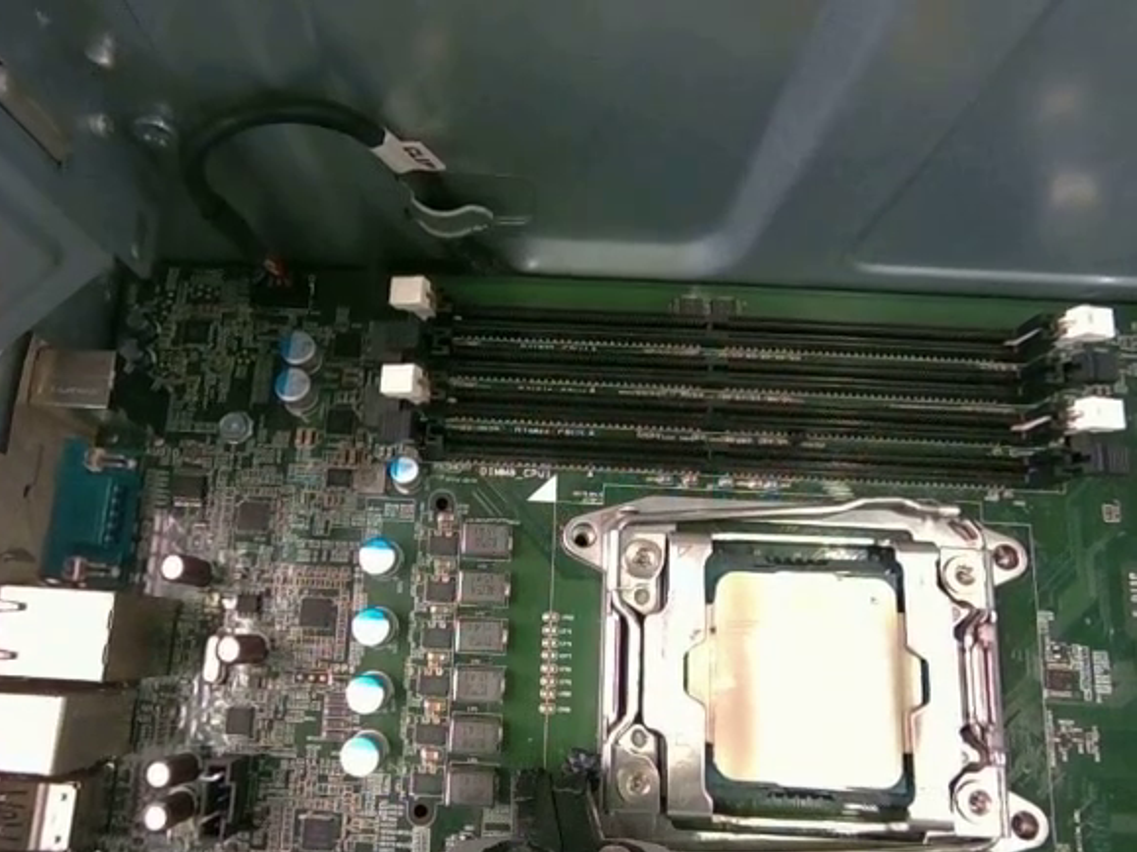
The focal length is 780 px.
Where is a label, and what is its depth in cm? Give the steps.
Position in the image: (401, 156)
Opposite edges: (376, 147), (445, 170)
Size in pixels = √((445 - 376)² + (170 - 147)²) = 73 px
Real size ≈ 1.4 cm
Depth = focal length × real size / size in pixels = 780 × 1.4 / 73 = 15.0 cm
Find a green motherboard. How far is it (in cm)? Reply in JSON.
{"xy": [279, 501], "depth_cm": 18.0}
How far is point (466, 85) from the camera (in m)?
0.132
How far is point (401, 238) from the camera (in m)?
0.178
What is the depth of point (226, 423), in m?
0.182
